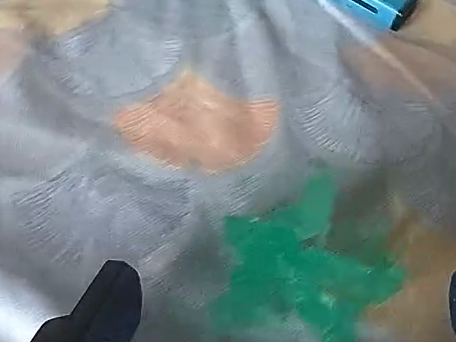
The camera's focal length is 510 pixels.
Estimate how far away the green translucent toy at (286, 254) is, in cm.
15.5
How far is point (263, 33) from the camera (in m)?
0.210
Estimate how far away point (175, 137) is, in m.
0.166
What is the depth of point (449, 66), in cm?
22.1
